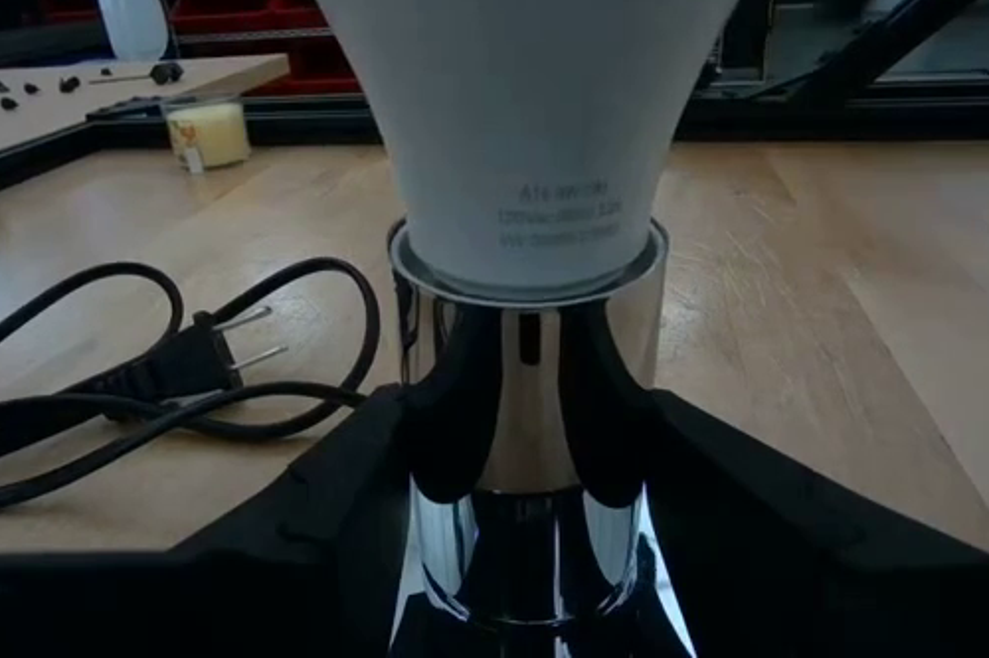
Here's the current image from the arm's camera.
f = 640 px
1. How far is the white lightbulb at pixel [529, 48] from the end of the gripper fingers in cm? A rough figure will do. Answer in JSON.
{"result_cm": 7}
